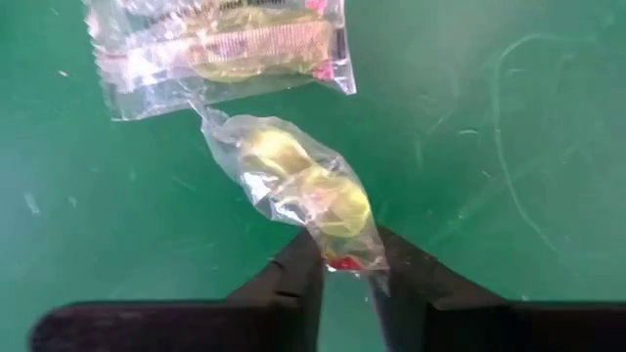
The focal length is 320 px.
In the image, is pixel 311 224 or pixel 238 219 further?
pixel 238 219

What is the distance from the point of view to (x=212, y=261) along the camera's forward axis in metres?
0.117

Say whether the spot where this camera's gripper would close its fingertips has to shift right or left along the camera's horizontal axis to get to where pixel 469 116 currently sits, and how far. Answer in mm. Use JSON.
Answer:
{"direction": "right", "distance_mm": 43}

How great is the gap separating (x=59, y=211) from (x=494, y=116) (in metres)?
0.158

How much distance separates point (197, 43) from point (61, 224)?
0.269 ft

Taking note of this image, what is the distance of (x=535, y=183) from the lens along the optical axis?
11.5 cm

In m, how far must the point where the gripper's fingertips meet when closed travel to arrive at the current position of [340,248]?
0.019

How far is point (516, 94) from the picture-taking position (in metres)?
0.108

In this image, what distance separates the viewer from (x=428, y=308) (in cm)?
5.7

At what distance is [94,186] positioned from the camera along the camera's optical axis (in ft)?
0.364

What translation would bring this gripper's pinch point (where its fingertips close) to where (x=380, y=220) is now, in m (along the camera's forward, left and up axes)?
(0.006, -0.013, 0.004)

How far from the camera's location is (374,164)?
0.366ft

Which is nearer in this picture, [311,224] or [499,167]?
[311,224]

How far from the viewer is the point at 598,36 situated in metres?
0.105

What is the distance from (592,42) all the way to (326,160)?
9.8 cm

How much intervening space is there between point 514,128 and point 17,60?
0.169m

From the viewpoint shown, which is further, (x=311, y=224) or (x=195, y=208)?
(x=195, y=208)

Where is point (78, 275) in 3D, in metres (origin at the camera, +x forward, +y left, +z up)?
(0.117, 0.089, -0.036)

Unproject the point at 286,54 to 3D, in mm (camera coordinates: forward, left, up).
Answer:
(99, 9, 39)

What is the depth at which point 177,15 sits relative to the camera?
98mm

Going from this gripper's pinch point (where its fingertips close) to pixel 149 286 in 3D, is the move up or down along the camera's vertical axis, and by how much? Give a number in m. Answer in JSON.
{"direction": "down", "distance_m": 0.022}

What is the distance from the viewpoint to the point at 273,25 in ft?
0.322

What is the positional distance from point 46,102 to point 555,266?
0.193 meters

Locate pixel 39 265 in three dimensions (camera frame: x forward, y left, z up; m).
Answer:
(0.116, 0.102, -0.032)

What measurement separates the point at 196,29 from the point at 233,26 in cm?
1.2
